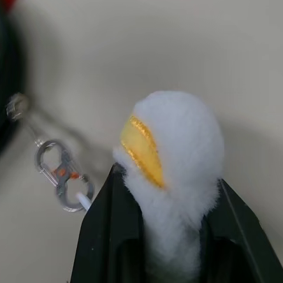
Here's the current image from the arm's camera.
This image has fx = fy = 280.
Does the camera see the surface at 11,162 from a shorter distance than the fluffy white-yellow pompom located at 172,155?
no

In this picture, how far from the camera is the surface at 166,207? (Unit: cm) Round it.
7

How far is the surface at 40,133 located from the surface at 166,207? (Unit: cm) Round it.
9

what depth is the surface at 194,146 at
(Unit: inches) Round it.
3

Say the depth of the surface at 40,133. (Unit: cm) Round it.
13

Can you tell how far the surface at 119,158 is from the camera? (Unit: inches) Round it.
3

